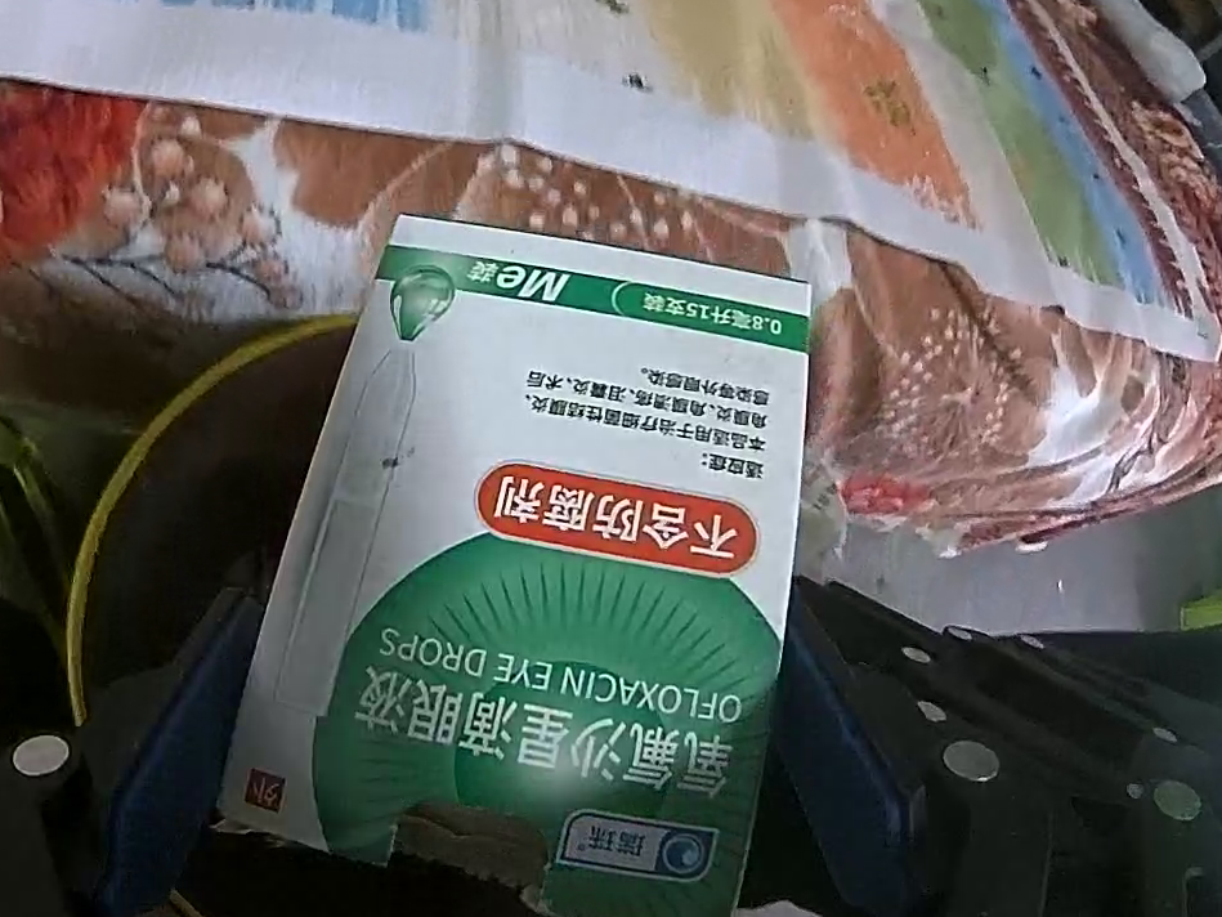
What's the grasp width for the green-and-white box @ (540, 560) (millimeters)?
65 millimeters
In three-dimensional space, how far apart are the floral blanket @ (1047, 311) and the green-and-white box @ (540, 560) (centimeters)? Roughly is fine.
43 centimeters
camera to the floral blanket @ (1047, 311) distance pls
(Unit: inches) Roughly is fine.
15 inches
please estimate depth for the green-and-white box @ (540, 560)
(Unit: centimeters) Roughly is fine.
10 centimeters
